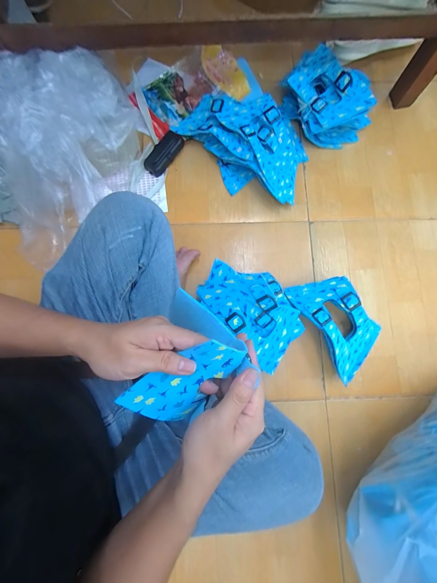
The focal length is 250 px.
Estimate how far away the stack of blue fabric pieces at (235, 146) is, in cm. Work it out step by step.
Opposite edges: (202, 98), (294, 201)
True size ≈ 32.5 cm
Size in pixels = √((294 - 202)² + (201 - 98)²) = 138 px
Depth = focal length × true size / size in pixels = 250 × 32.5 / 138 = 58.9 cm
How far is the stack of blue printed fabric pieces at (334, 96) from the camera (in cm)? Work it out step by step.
Opposite edges: (281, 81), (358, 140)
True size ≈ 22.9 cm
Size in pixels = √((358 - 281)² + (140 - 81)²) = 97 px
Depth = focal length × true size / size in pixels = 250 × 22.9 / 97 = 59.0 cm
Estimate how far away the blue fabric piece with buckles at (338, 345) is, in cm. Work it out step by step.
Opposite edges: (286, 288), (347, 384)
True size ≈ 23.9 cm
Size in pixels = √((347 - 286)² + (384 - 288)²) = 114 px
Depth = focal length × true size / size in pixels = 250 × 23.9 / 114 = 52.4 cm
